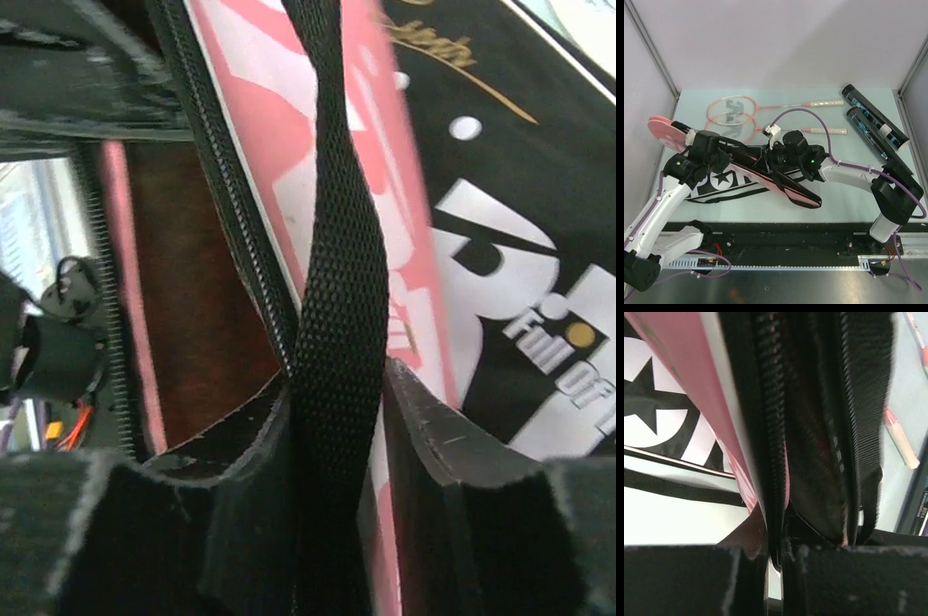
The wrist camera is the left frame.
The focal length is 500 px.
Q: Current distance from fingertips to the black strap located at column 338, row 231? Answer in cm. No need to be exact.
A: 5
